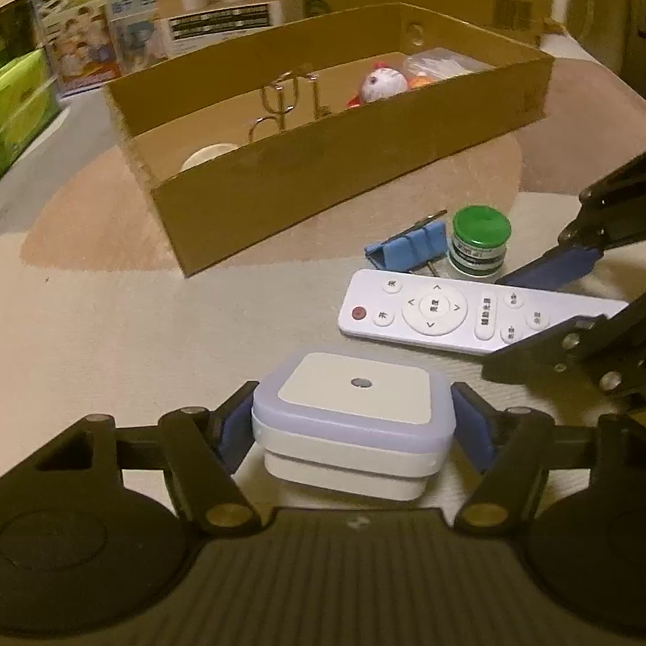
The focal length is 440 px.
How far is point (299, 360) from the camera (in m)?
0.149
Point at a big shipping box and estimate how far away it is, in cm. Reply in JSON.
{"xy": [188, 104], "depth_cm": 37.2}
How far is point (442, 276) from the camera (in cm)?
23.4
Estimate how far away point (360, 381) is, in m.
0.140
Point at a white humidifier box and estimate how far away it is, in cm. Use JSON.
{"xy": [335, 421], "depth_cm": 11.6}
